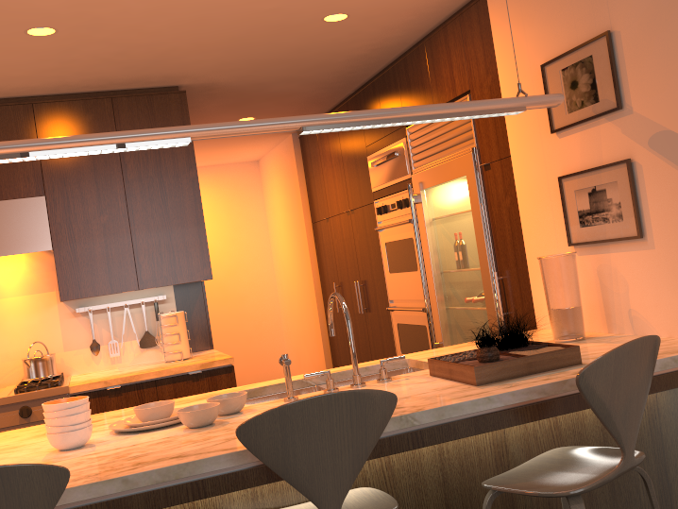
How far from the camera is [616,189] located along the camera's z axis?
3.16 metres

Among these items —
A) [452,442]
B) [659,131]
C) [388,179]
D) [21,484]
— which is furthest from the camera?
[388,179]

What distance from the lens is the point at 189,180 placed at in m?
5.18

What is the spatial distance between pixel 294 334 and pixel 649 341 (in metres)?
6.65

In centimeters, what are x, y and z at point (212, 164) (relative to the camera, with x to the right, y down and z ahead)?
(-134, -96, 901)

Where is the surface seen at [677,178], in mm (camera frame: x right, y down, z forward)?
(1170, -261, 2840)

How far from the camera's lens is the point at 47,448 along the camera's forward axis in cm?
272

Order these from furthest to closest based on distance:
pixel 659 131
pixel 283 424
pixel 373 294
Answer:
pixel 373 294 > pixel 659 131 > pixel 283 424

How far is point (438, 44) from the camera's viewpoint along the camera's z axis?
4594mm

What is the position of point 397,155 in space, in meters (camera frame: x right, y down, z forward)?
(0.37, -0.64, 5.35)

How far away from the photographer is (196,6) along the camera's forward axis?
12.4 ft

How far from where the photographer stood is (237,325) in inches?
357

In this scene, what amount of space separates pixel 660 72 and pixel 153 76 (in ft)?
10.0

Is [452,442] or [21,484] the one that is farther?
[452,442]

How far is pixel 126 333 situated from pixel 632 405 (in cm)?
377

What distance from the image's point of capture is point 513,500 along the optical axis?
2753 millimetres

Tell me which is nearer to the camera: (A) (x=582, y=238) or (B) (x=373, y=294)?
(A) (x=582, y=238)

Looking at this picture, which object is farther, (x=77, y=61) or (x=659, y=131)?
(x=77, y=61)

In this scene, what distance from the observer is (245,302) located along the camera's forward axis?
9.10 meters

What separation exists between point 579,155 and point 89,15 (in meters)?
2.20

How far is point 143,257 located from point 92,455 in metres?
2.71

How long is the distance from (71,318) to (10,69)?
1.60 m

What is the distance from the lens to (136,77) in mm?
4891
